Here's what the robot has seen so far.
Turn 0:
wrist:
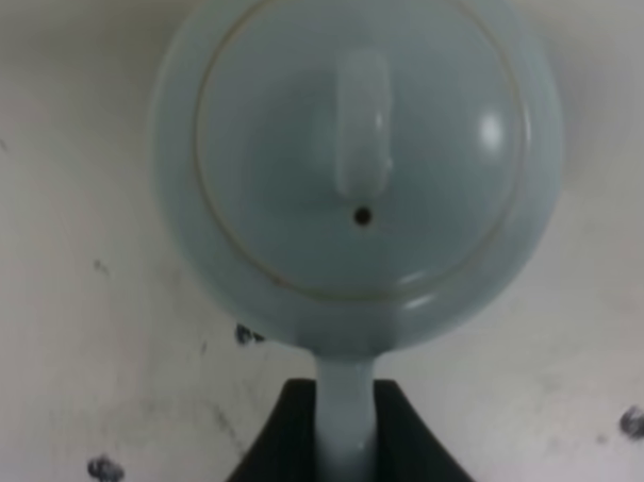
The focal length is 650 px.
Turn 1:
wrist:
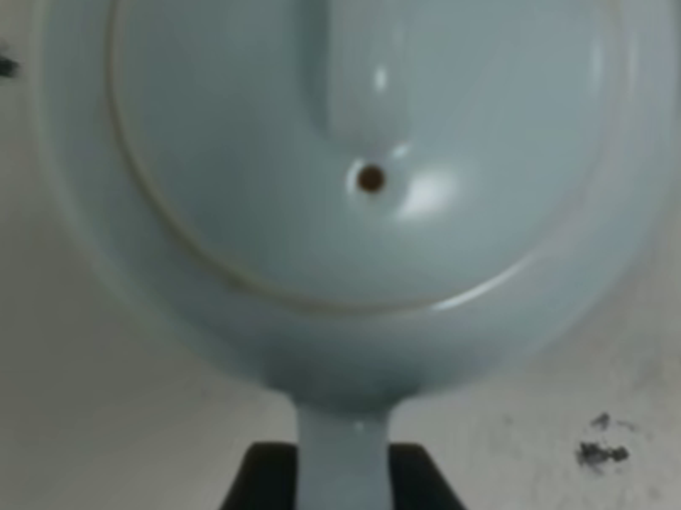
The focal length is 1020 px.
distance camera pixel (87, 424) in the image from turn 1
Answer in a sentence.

The photo places pixel (87, 424) in the image from turn 1 at a depth of 8.0 in.

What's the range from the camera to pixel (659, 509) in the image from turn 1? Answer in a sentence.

The photo places pixel (659, 509) in the image from turn 1 at a depth of 7.6 in.

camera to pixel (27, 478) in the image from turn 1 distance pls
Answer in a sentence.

Looking through the camera, pixel (27, 478) in the image from turn 1 is about 8.1 in away.

